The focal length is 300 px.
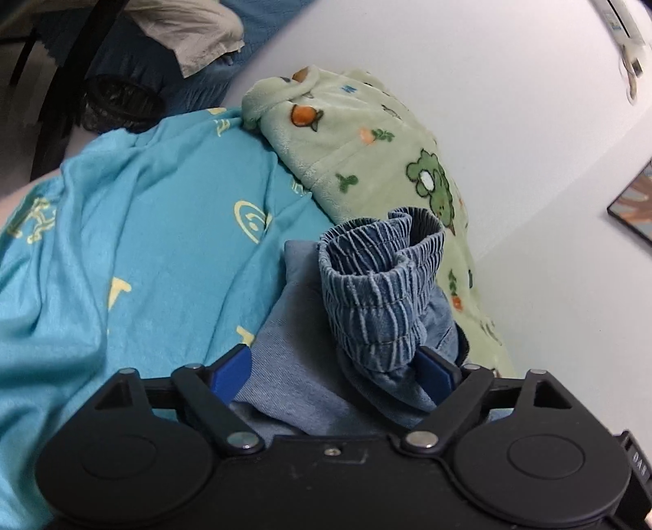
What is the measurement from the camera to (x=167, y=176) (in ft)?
0.78

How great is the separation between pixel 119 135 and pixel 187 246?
13.3cm

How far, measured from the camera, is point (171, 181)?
0.24m

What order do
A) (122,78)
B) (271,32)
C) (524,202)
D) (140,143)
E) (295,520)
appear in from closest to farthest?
(295,520)
(140,143)
(122,78)
(271,32)
(524,202)

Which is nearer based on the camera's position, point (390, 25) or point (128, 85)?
point (128, 85)

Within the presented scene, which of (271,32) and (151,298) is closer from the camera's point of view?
(151,298)

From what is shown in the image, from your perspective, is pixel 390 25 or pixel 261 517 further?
pixel 390 25

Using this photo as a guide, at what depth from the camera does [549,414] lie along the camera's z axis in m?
0.06

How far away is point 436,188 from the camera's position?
592mm

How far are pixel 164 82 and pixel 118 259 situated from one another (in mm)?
641

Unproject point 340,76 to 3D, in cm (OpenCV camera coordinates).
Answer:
(1.8, -48.9, 61.0)

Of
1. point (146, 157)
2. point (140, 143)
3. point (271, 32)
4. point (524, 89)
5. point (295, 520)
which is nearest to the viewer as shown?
point (295, 520)

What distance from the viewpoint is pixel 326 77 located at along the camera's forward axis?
1.874ft

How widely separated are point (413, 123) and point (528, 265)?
2.459 feet

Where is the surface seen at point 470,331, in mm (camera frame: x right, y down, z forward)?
(270, 102, 548)

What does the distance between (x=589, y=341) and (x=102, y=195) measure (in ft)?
3.50

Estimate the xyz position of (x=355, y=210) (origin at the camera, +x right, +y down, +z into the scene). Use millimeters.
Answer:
(35, -108, 464)

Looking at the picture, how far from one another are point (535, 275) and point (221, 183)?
109.8 centimetres

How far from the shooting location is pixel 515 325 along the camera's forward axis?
91.4cm

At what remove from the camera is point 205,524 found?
0.113 feet

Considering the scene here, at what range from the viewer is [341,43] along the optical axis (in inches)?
31.16

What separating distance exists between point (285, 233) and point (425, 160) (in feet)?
1.31

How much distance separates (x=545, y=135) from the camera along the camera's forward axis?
35.86 inches
